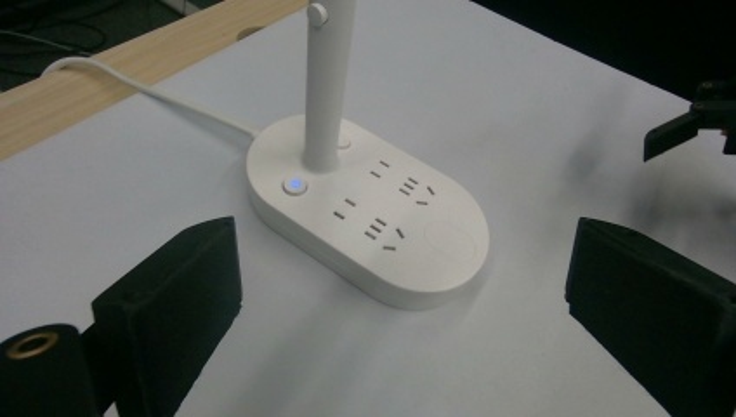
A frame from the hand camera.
Q1. What's the length of the vector from pixel 311,39 to the blue-lit button at 295,185?
A1. ~0.095m.

Q2. What's the length of the vector from pixel 481,124 to pixel 561,110?
A2. ~0.103m.

Q3. What's the length of the vector from pixel 577,369 to pixel 214,313?
A3. ~0.246m.

